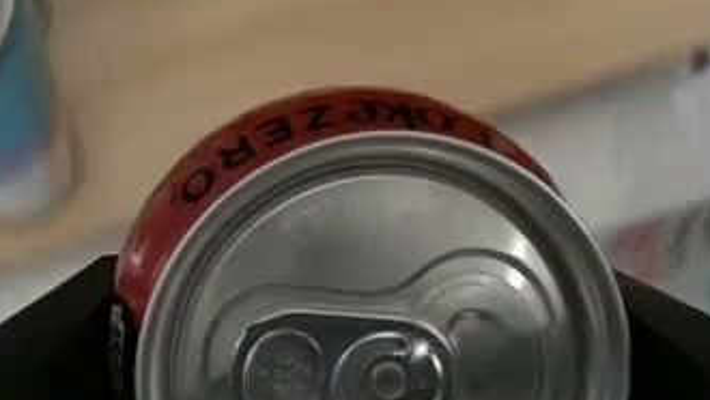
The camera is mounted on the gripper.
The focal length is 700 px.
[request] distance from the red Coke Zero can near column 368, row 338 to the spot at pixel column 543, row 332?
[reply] 20 mm
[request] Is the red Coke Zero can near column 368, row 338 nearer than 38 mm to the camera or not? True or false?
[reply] False.
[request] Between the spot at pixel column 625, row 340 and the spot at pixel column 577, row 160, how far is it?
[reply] Looks like 301 mm.
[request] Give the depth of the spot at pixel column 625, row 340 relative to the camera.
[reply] The depth is 83 mm.
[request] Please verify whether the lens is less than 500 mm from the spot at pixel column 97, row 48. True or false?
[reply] True.
